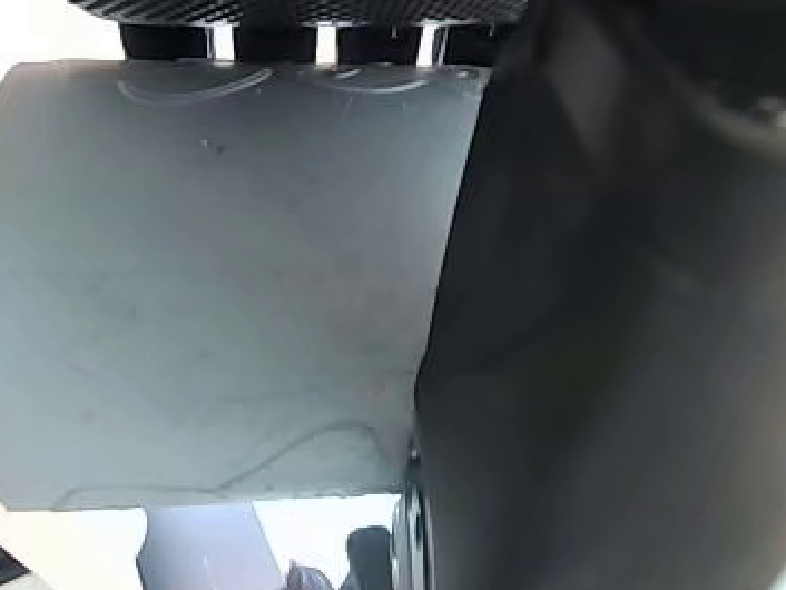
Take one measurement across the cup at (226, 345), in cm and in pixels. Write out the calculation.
Actual span ≈ 5.8 cm
Edges: (226, 63), (226, 499)
Apparent span = 499 - 63 = 436 px
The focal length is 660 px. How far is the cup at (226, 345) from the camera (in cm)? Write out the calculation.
Distance = focal length · actual span / apparent span = 660 · 5.8 / 436 = 8.8 cm
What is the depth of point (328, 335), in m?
0.08
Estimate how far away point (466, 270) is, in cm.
6.3
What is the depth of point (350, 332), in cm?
8.1
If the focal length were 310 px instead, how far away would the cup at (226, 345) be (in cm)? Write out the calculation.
Distance = focal length · actual span / apparent span = 310 · 5.8 / 436 = 4.1 cm
